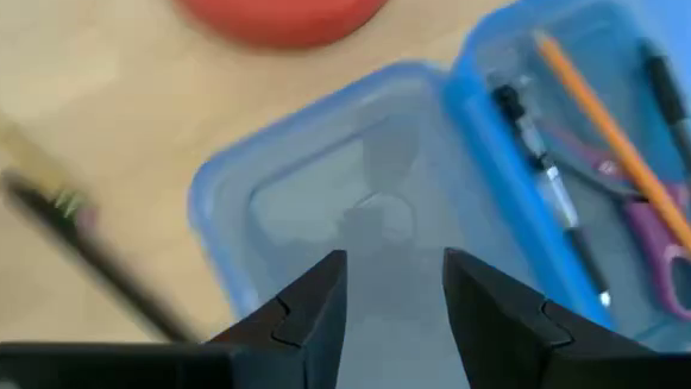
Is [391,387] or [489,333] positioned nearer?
[489,333]

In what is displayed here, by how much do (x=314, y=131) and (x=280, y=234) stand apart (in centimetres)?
6.1

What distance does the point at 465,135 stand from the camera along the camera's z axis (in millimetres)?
209

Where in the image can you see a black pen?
[547, 188]

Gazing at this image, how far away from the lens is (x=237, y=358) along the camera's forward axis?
36 millimetres

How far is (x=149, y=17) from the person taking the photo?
0.215 m

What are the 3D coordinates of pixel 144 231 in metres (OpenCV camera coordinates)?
(-0.108, 0.020, 0.206)

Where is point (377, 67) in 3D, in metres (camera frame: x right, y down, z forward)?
(0.018, -0.073, 0.222)

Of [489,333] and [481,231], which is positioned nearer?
[489,333]

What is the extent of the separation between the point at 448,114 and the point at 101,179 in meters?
0.193

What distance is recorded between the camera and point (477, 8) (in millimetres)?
230

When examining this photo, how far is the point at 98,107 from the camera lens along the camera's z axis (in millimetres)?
209

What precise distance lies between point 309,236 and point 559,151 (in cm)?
15.0

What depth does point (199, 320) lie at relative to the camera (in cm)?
20.5

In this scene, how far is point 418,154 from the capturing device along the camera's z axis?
8.65 inches

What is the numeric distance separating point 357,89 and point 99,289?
0.177 m

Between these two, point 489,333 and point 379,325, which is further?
point 379,325

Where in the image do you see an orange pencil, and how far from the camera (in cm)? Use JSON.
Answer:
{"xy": [611, 140], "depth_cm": 21.0}

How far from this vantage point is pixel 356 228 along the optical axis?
0.214m
